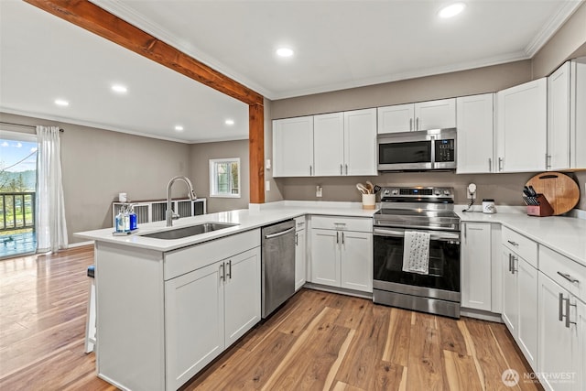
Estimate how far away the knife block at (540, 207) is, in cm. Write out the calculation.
Edge pixels: (526, 209), (553, 209)
True size ≈ 23.5 cm
Size in pixels = 553 - 526 = 27 px
Focal length ≈ 280 px
Depth = focal length × true size / size in pixels = 280 × 23.5 / 27 = 243.7 cm
